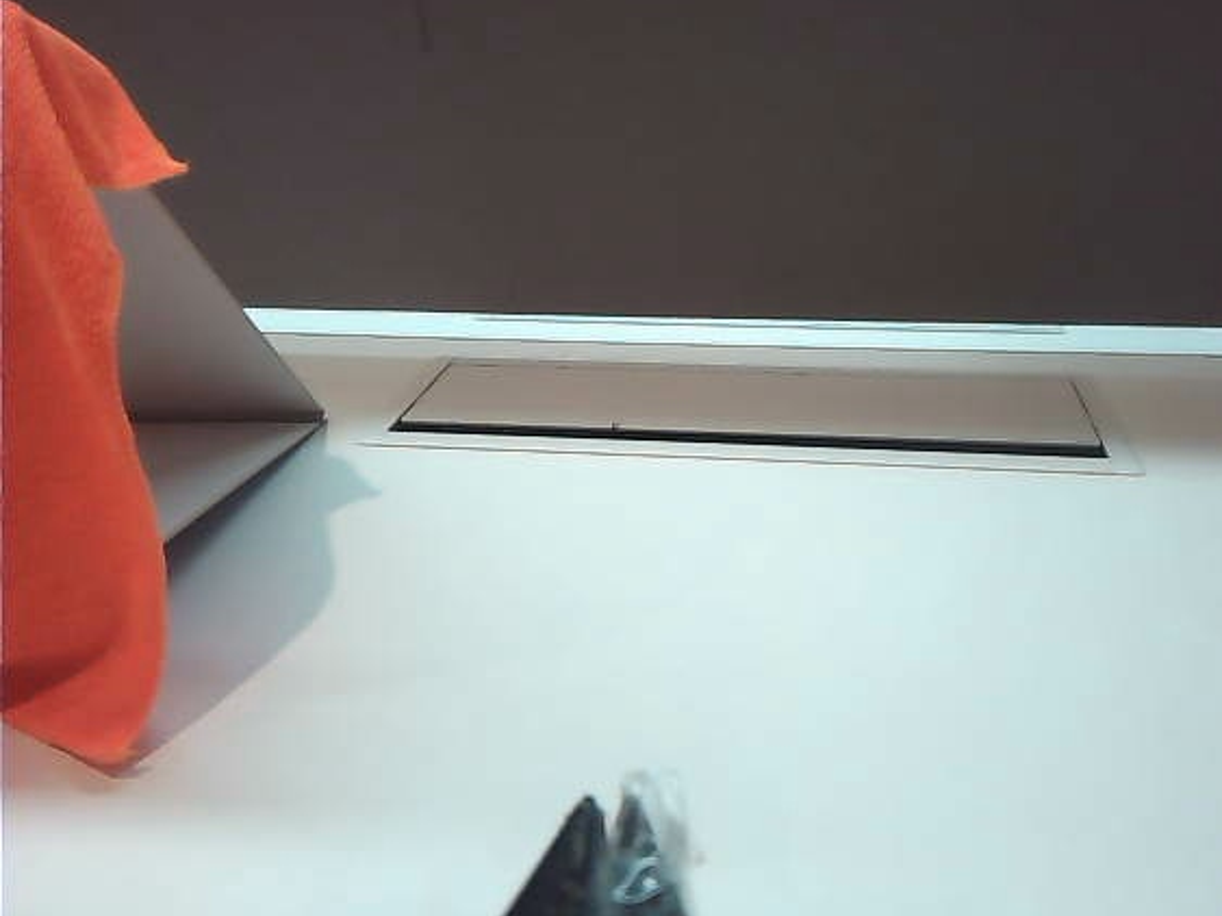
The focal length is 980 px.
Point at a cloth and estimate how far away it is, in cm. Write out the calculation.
Pixel: (83, 548)
Edge pixels: (93, 59), (93, 760)
Apparent size = 760 − 59 = 701 px
Actual size ≈ 23.8 cm
Depth = focal length × actual size / apparent size = 980 × 23.8 / 701 = 33.3 cm
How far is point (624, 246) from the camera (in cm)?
60.3
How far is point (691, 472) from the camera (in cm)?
48.8
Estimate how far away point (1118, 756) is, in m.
0.32
